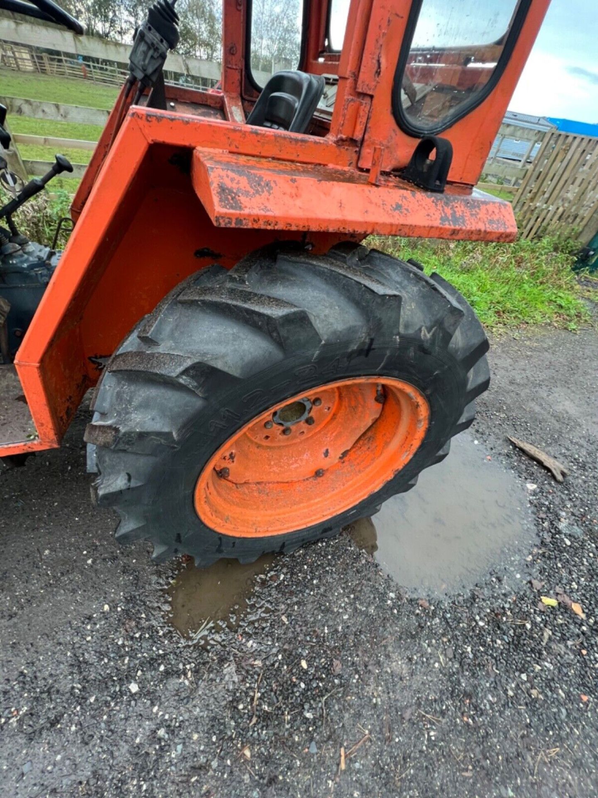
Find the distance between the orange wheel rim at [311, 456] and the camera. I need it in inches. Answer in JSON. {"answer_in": 57.3}
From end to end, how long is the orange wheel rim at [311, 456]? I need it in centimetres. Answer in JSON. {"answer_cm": 68.9}
